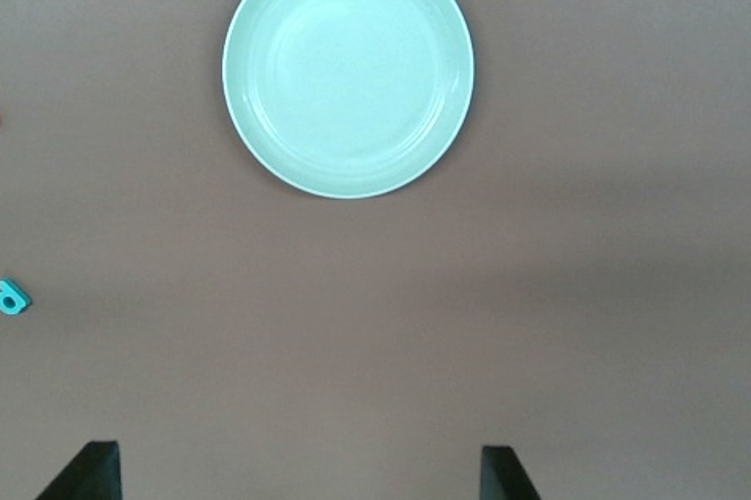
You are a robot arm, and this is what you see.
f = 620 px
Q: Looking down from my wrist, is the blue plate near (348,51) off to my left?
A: Nope
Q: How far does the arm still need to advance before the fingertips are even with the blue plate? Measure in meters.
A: 0.356 meters
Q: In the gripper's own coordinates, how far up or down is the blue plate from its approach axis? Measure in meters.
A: Up 0.169 meters
